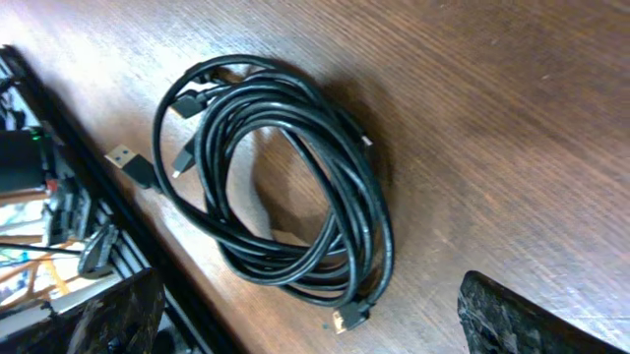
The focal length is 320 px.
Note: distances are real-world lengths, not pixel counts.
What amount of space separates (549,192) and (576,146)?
0.066 feet

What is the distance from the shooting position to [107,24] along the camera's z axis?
292mm

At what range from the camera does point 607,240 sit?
12.2 centimetres

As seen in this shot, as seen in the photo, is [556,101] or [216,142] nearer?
[556,101]

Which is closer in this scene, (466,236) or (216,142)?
(466,236)

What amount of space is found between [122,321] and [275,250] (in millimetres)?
118

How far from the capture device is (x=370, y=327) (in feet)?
0.612

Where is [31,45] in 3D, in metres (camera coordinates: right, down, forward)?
(-0.351, -0.162, 0.396)

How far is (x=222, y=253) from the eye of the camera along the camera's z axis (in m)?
0.207

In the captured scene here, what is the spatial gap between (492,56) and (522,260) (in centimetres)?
8.9

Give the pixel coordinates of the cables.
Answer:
(366, 202)

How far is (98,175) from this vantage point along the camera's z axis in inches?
12.77

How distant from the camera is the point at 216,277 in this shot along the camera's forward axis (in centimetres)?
26.0

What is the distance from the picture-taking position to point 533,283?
138mm

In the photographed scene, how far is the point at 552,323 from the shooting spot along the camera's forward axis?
0.215 feet

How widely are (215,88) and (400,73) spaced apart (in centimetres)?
11.3

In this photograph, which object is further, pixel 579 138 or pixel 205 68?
pixel 205 68

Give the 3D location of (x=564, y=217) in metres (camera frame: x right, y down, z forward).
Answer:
(0.102, 0.017, 0.128)
